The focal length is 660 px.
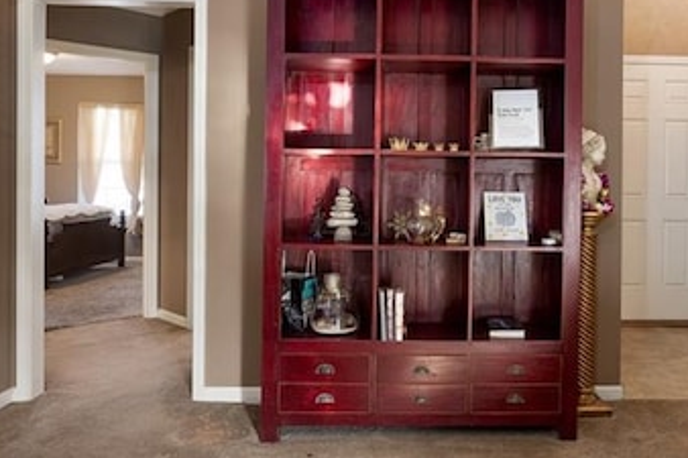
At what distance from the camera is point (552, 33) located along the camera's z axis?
3252 millimetres

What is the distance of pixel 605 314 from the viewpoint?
3.58m

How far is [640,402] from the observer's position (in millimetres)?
3571

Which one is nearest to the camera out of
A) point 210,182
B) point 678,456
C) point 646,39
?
point 678,456

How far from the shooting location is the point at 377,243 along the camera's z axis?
311 centimetres

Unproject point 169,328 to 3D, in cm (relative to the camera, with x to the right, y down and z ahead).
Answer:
(-136, 79, 565)

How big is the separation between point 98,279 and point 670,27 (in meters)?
6.63

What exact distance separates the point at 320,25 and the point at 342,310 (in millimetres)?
1472

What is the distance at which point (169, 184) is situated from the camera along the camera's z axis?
5.81 metres

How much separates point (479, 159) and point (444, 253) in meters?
0.52

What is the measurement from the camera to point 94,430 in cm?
349

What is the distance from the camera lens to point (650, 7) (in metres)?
5.10

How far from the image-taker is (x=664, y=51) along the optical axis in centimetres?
513

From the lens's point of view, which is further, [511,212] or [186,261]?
[186,261]

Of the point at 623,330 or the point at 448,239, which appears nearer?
the point at 448,239

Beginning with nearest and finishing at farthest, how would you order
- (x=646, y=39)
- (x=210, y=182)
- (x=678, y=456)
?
(x=678, y=456)
(x=210, y=182)
(x=646, y=39)

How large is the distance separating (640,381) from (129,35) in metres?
4.62

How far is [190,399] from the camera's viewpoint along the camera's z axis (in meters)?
3.87

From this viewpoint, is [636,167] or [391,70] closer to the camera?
[391,70]

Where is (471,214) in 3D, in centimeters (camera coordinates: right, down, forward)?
(60, -7, 306)

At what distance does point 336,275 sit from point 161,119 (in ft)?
10.3

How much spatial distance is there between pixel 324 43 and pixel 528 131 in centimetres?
116

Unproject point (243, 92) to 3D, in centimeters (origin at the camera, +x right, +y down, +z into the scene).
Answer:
(-53, -75, 365)
